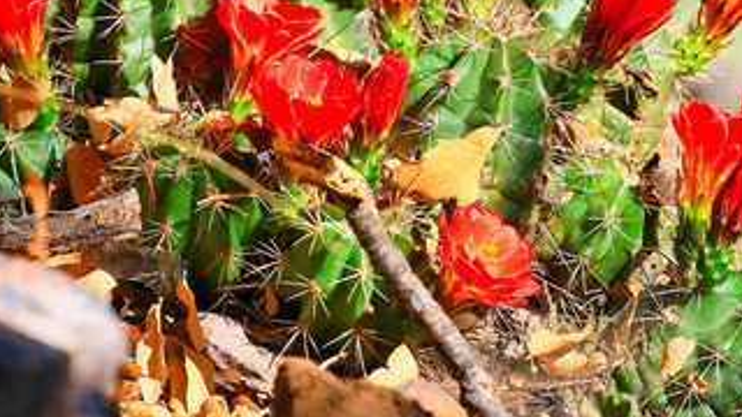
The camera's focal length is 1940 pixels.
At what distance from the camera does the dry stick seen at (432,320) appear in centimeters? 64.1 centimetres
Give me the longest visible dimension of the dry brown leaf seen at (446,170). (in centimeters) 4.2 centimetres
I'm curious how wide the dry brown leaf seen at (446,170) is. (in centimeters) 2.4 centimetres
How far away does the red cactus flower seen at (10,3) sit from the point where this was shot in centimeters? 69.8 centimetres
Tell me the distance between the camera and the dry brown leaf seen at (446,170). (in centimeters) 69.1 centimetres
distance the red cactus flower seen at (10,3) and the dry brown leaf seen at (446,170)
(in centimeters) 16.8 centimetres
